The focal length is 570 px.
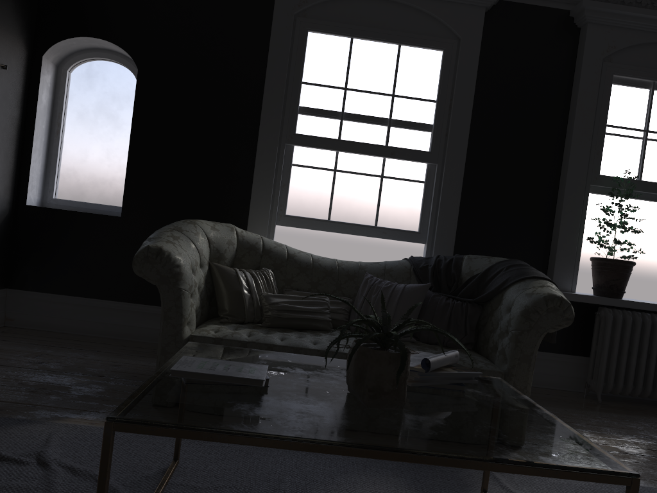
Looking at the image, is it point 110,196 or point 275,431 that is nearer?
point 275,431

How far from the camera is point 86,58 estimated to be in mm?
5289

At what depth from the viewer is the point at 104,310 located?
506 centimetres

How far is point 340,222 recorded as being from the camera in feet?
16.7

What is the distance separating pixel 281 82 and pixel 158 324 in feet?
7.87

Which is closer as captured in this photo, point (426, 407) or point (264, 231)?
point (426, 407)

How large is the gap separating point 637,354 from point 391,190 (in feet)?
8.60

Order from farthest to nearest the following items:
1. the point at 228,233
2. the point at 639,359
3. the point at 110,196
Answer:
the point at 110,196 > the point at 639,359 > the point at 228,233

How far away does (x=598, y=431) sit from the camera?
13.2 feet

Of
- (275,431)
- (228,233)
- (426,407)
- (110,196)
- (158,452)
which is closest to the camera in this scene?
(275,431)

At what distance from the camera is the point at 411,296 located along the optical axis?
4137 millimetres

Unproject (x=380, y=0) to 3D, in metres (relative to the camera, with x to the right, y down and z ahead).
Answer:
(0.46, -2.27, 5.01)

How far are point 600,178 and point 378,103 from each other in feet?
6.94

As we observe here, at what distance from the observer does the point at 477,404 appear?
2.08m

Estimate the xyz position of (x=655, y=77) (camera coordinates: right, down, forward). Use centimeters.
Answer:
(295, -162, 514)

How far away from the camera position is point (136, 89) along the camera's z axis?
5.03 meters

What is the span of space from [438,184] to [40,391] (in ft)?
11.5

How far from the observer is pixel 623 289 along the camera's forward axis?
16.5ft

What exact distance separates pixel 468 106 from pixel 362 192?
1.20 metres

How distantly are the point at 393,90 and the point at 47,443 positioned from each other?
386 centimetres

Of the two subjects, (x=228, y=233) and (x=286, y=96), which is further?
(x=286, y=96)

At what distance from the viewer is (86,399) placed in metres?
3.33

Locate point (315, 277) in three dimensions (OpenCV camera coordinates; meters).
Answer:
(-0.10, 0.16, 4.47)
